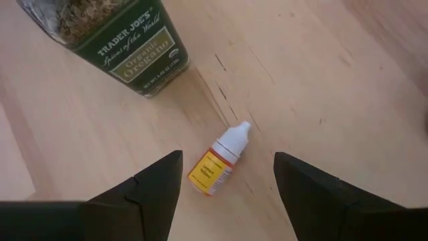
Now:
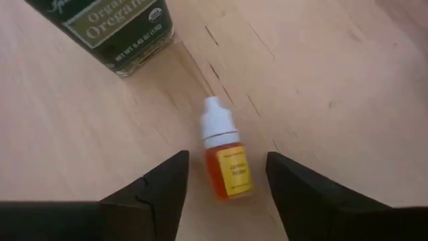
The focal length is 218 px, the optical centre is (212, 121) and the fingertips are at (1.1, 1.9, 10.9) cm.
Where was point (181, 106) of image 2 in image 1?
[195, 121]
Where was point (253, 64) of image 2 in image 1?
[255, 86]
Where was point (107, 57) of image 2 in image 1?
[138, 86]
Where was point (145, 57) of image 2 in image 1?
[166, 82]
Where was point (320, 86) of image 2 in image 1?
[312, 104]
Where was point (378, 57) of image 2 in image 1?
[365, 79]
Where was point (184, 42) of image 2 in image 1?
[197, 68]
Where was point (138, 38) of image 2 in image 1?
[161, 70]
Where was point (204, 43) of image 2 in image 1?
[214, 69]
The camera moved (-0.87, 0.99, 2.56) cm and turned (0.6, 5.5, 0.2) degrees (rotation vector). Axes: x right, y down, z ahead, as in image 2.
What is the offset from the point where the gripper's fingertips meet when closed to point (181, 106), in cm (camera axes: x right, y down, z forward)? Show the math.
In image 1: (195, 121)
Lens distortion: small
Without the rotation = (195, 121) rotated by (-0.6, -5.5, -0.2) degrees = (174, 123)
Disparity in y = 123 − 106 = 17 px
Pixels from centre = 123 − 121 = 2 px
Depth = (focal length × move down − pixels from centre × move ahead) ÷ disparity = (218 × 0.99 − 2 × 2.56) ÷ 17 = (215.82 − 5.12) ÷ 17 = 210.7 ÷ 17 = 12.4 cm
Right of the camera = (x − centre x) × depth ÷ focal length = (181 − 212) × 12.4 ÷ 218 = -1.8 cm
Down from the camera = (y − centre y) × depth ÷ focal length = (106 − 121) × 12.4 ÷ 218 = -0.9 cm
From the fingertips = (right, down, depth) − fingertips = (-1.8, -0.9, 12.4) − (1.1, 1.9, 10.9) = (-2.9, -2.8, 1.5) cm
If I closed now, would that point be between the fingertips? no
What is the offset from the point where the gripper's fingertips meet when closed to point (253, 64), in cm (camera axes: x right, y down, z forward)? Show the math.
In image 1: (255, 86)
Lens distortion: small
Without the rotation = (255, 86) rotated by (-0.6, -5.5, -0.2) degrees = (233, 89)
Disparity in y = 89 − 64 = 25 px
Pixels from centre = 89 − 121 = -32 px
Depth = (focal length × move down − pixels from centre × move ahead) ÷ disparity = (218 × 0.99 − (-32) × 2.56) ÷ 25 = (215.82 − (-81.92)) ÷ 25 = 297.74 ÷ 25 = 11.9 cm
Right of the camera = (x − centre x) × depth ÷ focal length = (253 − 212) × 11.9 ÷ 218 = 2.2 cm
Down from the camera = (y − centre y) × depth ÷ focal length = (64 − 121) × 11.9 ÷ 218 = -3.1 cm
From the fingertips = (right, down, depth) − fingertips = (2.2, -3.1, 11.9) − (1.1, 1.9, 10.9) = (1.1, -5.0, 1.0) cm
If I closed now, would that point be between the fingertips? no
